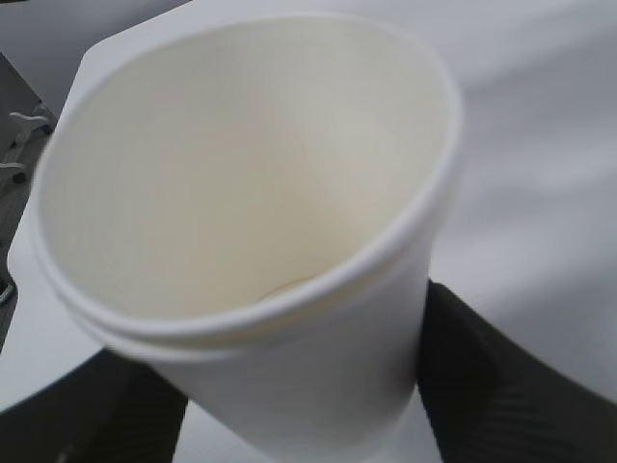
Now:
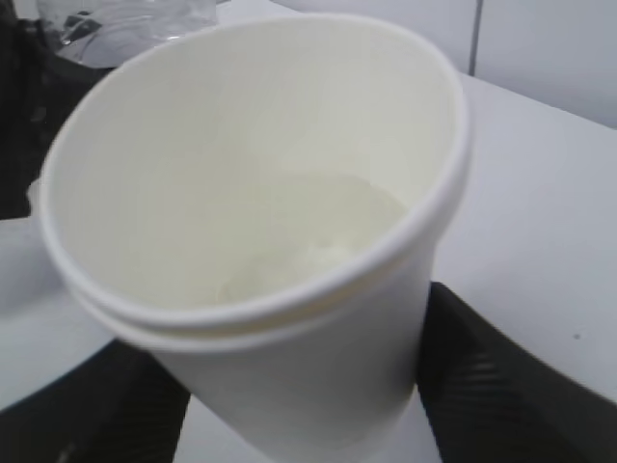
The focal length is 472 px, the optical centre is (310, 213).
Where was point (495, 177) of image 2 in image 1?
out of view
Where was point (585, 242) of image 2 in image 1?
out of view
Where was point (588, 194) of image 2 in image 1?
out of view
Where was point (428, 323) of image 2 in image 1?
on the gripper
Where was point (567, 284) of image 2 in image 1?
out of view
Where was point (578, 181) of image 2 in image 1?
out of view
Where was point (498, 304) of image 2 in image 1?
out of view
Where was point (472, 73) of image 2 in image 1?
out of view
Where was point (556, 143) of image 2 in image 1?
out of view
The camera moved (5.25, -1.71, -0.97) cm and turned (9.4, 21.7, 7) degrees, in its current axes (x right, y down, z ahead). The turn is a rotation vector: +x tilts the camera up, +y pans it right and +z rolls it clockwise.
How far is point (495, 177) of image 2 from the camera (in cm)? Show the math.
In image 1: out of view, so can't triangulate
Estimated depth: about 32.3 cm
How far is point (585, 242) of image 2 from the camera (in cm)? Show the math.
In image 1: out of view, so can't triangulate
Estimated depth: about 26.7 cm
